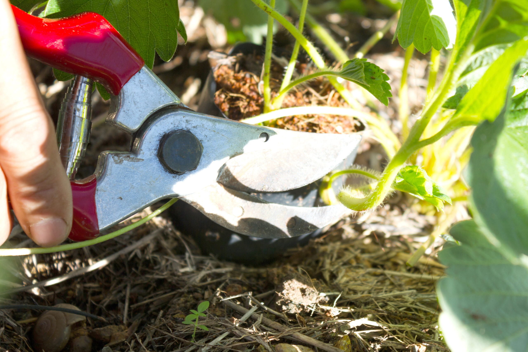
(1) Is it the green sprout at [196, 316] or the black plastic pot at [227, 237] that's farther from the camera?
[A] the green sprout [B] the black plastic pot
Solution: B
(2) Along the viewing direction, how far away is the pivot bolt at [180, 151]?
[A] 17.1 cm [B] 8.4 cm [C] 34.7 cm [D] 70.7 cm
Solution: A
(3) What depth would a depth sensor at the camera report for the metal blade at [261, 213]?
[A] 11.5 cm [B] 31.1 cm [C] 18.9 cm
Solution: C
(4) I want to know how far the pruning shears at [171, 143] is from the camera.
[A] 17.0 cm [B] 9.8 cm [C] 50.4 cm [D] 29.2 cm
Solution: A
